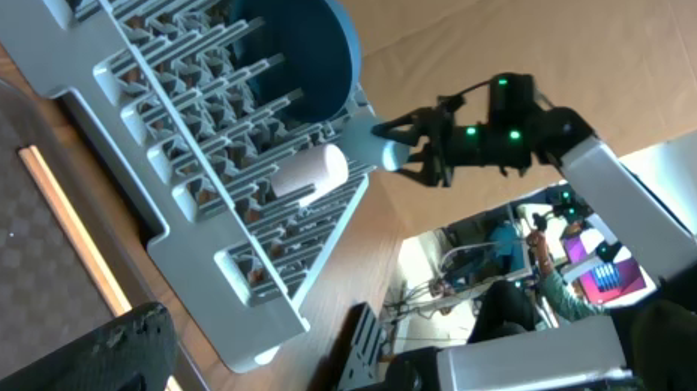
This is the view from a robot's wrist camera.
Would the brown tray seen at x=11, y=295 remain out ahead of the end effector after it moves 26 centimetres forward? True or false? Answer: false
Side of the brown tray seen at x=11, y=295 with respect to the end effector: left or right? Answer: left
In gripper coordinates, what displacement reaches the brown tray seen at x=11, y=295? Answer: 27.2 centimetres to the left, 16.1 centimetres down, 18.3 centimetres forward
